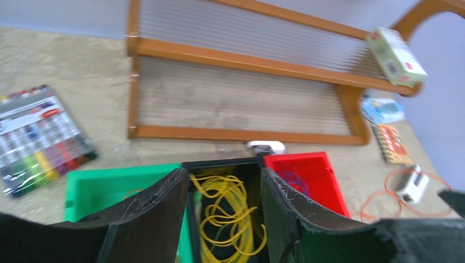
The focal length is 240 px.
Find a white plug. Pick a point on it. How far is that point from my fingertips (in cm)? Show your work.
Where the fingertips would meet: pixel (223, 173), depth ≈ 14.8 cm
White plug: pixel (410, 193), depth ≈ 49.8 cm
Ahead = object depth − fingertip depth = 49.8 − 14.8 = 35.0 cm
Right of the fingertips ≈ 38.2 cm
Down from the fingertips ≈ 10.2 cm
Distance = √(ahead² + right² + down²) = √(35.0² + 38.2² + 10.2²) = 52.8 cm
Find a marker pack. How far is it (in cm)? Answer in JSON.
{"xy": [45, 146], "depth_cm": 31.2}
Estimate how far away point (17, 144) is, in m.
0.302
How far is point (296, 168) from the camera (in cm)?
40.2
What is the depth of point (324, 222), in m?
0.066
